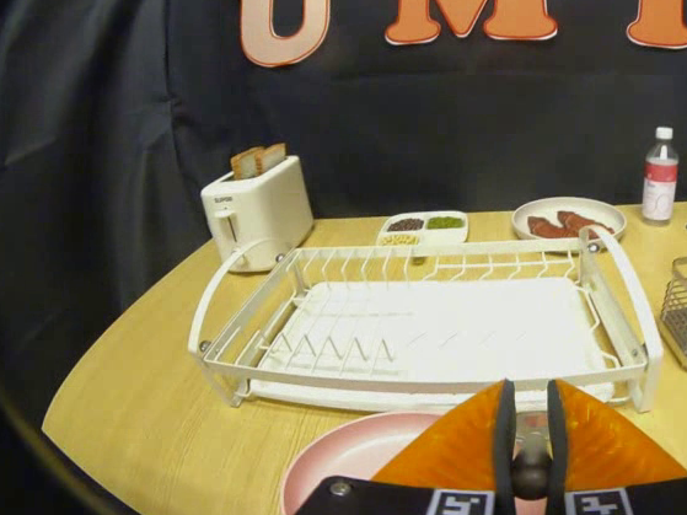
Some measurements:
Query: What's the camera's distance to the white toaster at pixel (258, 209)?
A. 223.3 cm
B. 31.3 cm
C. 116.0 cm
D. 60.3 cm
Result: D.
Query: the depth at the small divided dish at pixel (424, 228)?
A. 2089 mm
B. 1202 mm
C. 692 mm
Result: C.
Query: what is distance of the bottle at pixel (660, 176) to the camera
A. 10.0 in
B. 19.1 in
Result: B.
